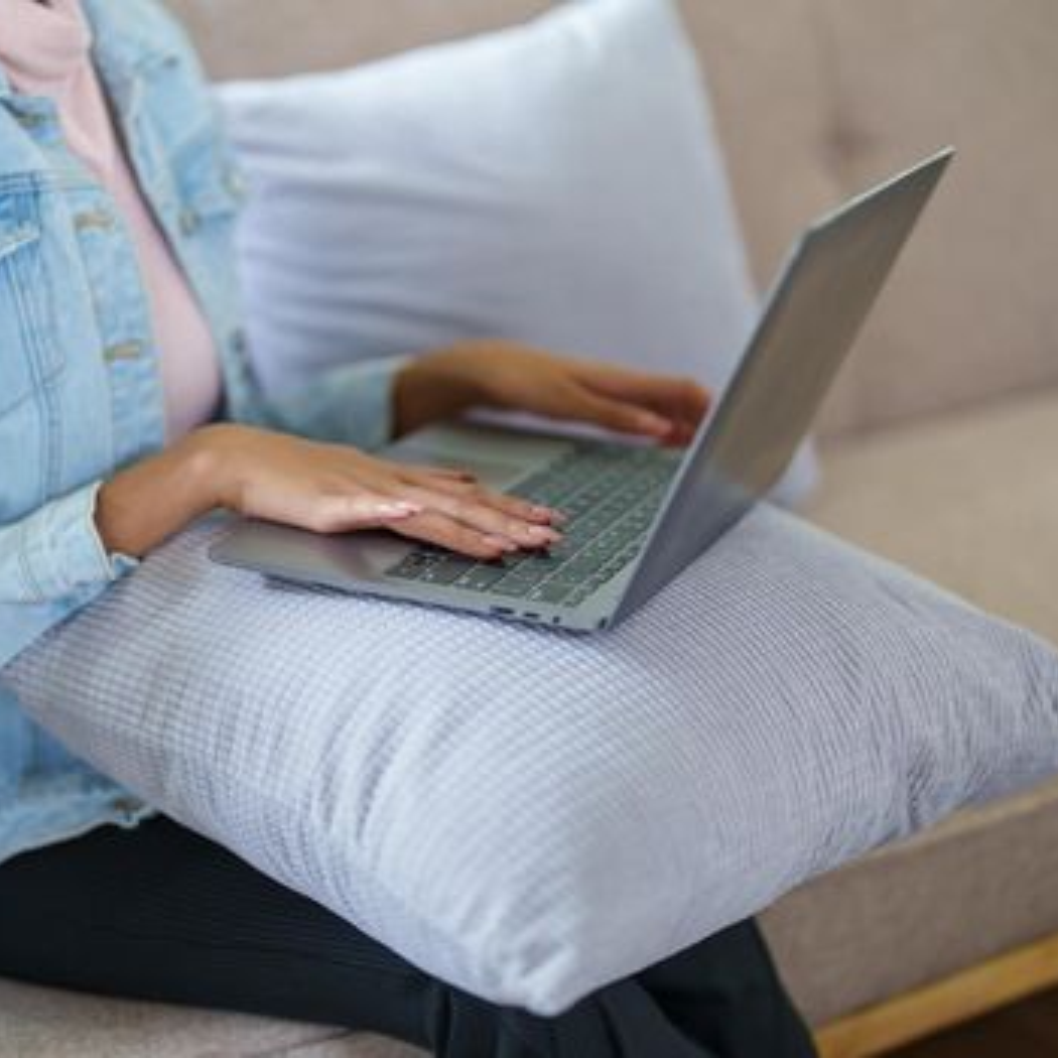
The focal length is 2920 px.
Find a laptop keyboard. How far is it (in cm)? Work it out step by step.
Position in the image: (587, 533)
Edges: (397, 578), (678, 460)
Span in the image = sqrt((678 - 397)^2 + (578 - 460)^2) = 305 px
Real span: about 16.8 cm
Depth = focal length * real span / span in the image = 2920 * 16.8 / 305 = 160.8 cm
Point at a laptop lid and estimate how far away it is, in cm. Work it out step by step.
Position in the image: (781, 373)
Edges: (618, 621), (950, 149)
Span in the image = sqrt((950 - 618)^2 + (621 - 149)^2) = 577 px
Real span: about 29.5 cm
Depth = focal length * real span / span in the image = 2920 * 29.5 / 577 = 149.3 cm
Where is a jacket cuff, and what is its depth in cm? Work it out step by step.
Position in the image: (68, 551)
Edges: (61, 600), (77, 491)
Span in the image = sqrt((77 - 61)^2 + (600 - 491)^2) = 110 px
Real span: about 5.9 cm
Depth = focal length * real span / span in the image = 2920 * 5.9 / 110 = 156.6 cm
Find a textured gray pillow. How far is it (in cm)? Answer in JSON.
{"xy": [560, 745], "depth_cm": 140.8}
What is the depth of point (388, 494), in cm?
156.1
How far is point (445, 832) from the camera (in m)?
1.385
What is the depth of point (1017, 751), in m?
1.565
